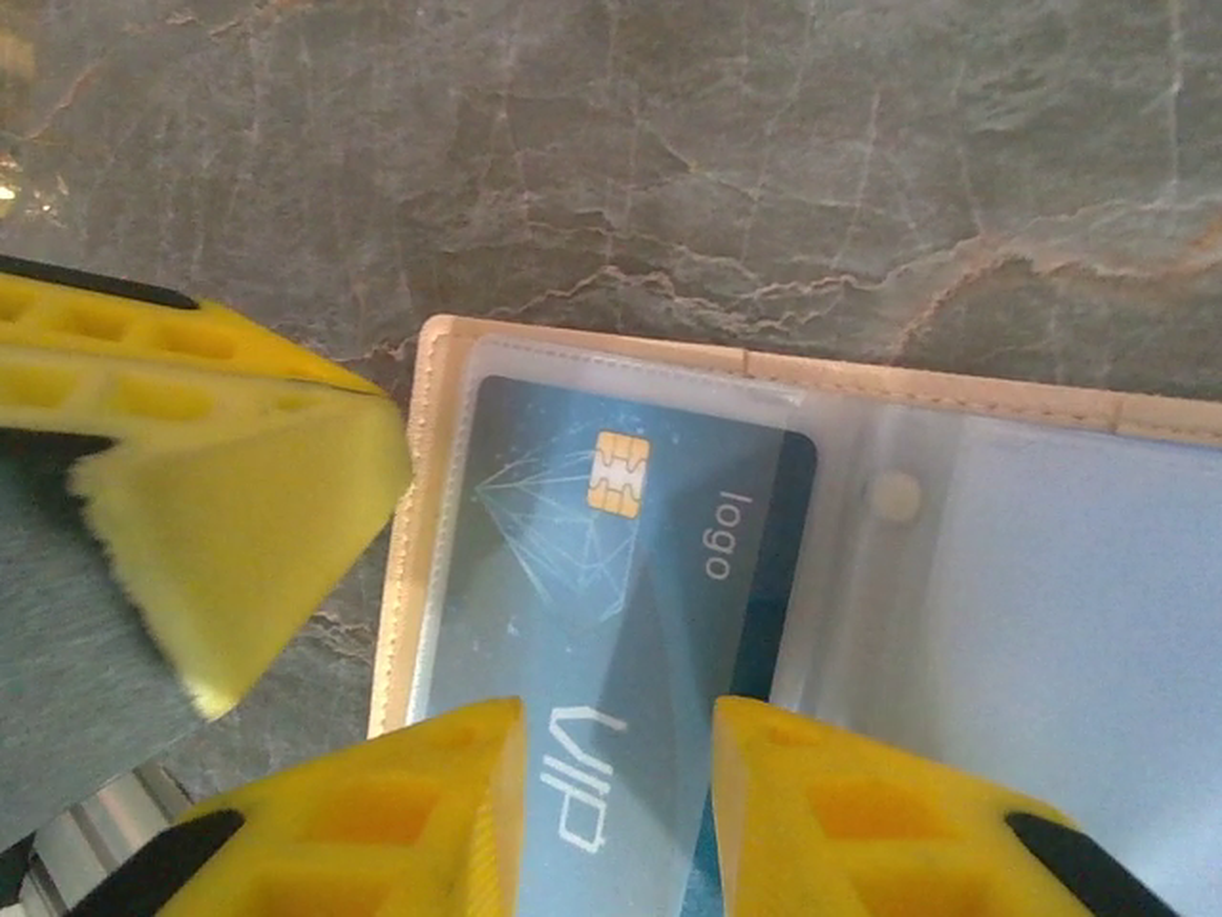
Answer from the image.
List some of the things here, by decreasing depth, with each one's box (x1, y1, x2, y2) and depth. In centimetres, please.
- beige card holder: [369, 315, 1222, 736]; 12.9 cm
- blue VIP card: [424, 376, 815, 917]; 10.6 cm

